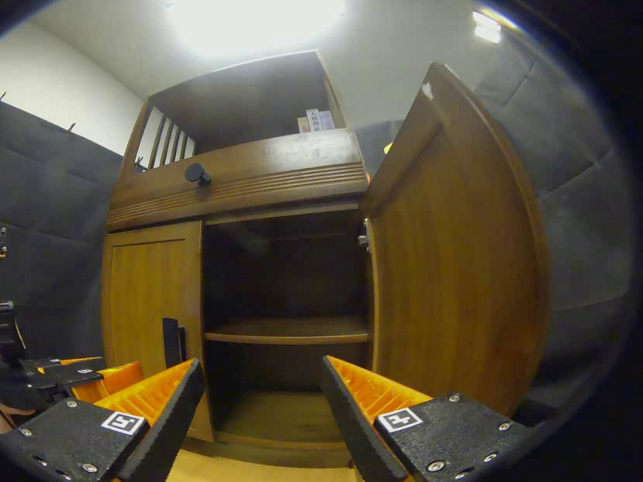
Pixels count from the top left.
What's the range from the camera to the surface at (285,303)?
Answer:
0.640 m
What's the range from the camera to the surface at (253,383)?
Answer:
0.622 m
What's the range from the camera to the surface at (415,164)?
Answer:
0.175 m
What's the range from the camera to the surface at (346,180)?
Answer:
0.410 m
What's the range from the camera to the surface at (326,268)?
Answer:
0.654 m
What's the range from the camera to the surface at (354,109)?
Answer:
1.324 m
